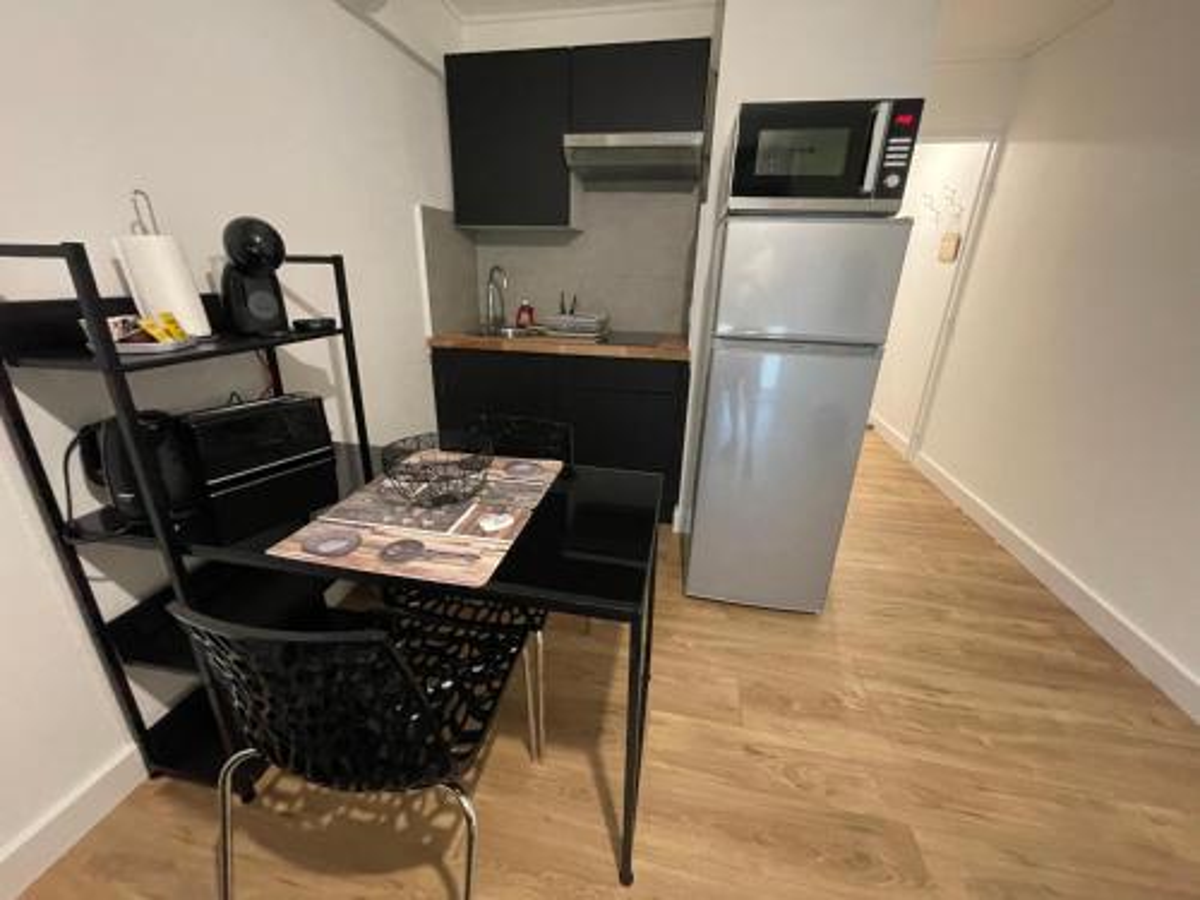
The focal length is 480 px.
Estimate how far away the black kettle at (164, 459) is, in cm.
101.2
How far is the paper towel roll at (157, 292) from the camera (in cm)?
101.7
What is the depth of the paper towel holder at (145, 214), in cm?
111.6
